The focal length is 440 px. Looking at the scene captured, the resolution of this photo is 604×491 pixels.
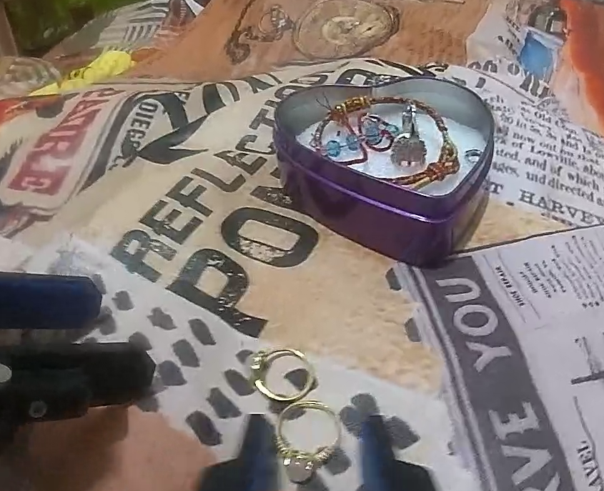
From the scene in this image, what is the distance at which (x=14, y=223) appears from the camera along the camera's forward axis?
223 millimetres

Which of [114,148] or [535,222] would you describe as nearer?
[535,222]

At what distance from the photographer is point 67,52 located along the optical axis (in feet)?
3.162

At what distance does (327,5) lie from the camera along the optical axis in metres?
0.522

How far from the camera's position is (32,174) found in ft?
0.825

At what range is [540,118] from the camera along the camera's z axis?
0.790ft

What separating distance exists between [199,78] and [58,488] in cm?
48.6

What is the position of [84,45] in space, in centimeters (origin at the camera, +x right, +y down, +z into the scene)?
(-55.2, -54.2, 96.5)

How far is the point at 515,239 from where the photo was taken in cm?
18.0

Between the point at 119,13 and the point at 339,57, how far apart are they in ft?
2.822

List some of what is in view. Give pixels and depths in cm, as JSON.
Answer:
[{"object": "purple heart-shaped tin", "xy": [372, 221], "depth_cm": 17.1}]

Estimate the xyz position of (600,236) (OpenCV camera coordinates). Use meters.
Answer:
(0.142, -0.010, 0.178)

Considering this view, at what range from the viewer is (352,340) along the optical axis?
145 mm

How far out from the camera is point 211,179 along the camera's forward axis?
0.202m

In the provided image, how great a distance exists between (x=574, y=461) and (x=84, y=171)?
0.295m

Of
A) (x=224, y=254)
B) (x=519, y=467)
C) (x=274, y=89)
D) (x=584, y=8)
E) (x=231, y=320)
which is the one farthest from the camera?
(x=584, y=8)

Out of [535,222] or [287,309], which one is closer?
[287,309]

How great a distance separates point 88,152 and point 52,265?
0.135 metres
